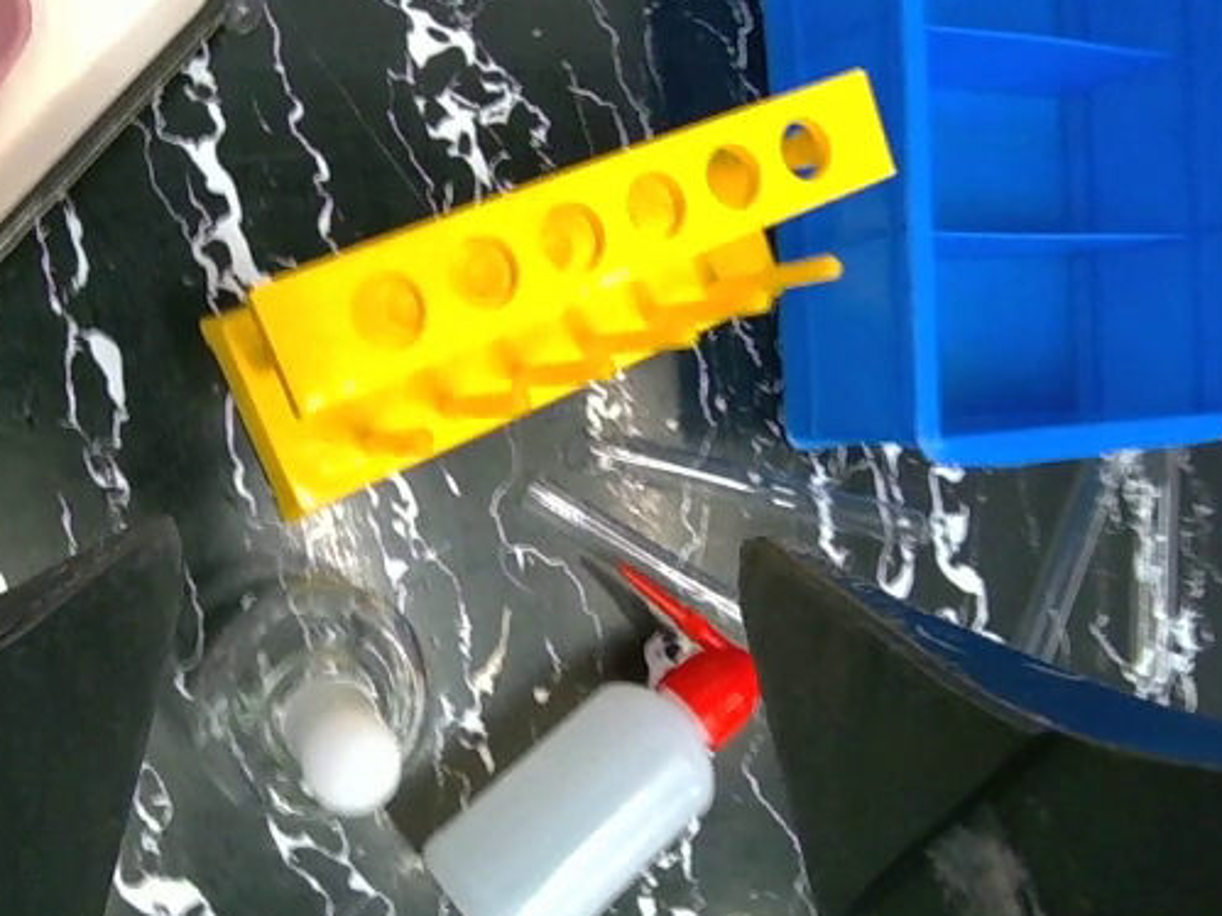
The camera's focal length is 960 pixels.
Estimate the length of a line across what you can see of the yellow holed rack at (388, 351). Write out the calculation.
Actual size ≈ 24.5 cm
Edge pixels: (245, 415), (883, 134)
Size in the image = sqrt((883 - 245)^2 + (415 - 134)^2) = 697 px
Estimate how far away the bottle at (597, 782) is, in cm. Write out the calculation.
Actual size ≈ 5.9 cm
Edge pixels: (552, 736), (663, 850)
Size in the image = sqrt((663 - 552)^2 + (850 - 736)^2) = 159 px
Depth = focal length * actual size / size in the image = 960 * 5.9 / 159 = 35.6 cm
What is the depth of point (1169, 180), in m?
0.439
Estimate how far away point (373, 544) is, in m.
0.363
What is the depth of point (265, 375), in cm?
33.3
